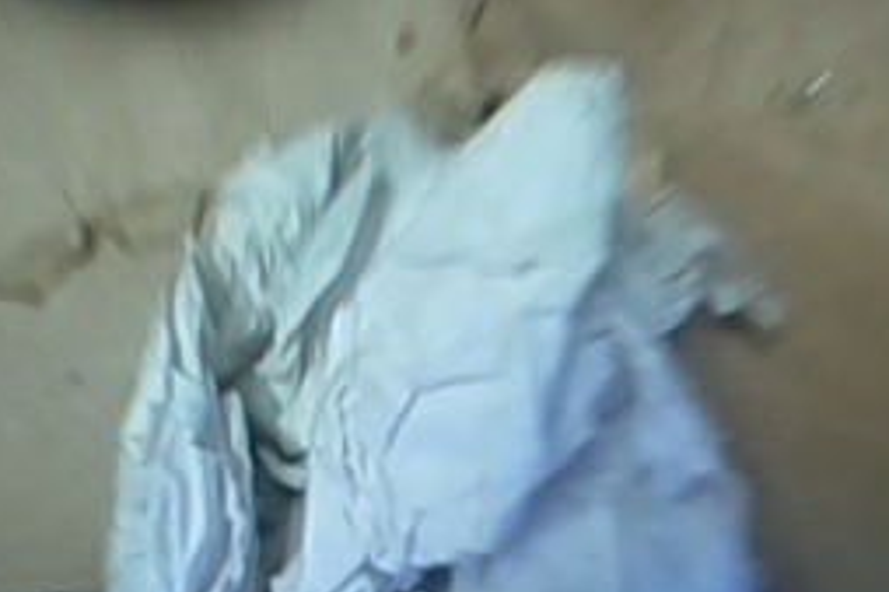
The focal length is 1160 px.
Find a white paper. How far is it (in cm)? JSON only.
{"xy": [432, 576], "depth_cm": 7.2}
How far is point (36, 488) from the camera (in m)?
0.10
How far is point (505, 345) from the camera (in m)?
0.07
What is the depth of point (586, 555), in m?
0.07
